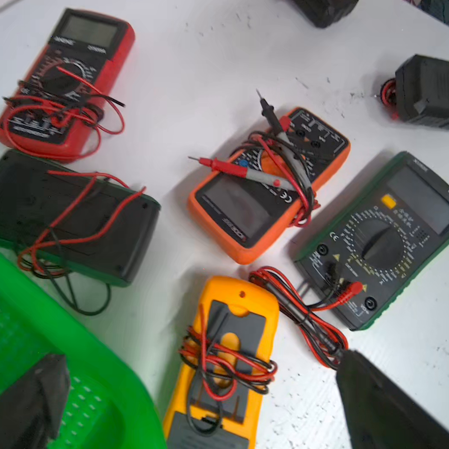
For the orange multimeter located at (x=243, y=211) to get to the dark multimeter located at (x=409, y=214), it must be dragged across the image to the right.
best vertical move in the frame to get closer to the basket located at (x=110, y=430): down
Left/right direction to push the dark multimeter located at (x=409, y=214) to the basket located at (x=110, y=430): left.
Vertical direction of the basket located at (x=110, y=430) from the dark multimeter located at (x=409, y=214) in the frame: down
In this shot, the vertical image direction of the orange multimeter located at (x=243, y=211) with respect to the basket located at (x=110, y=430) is up.
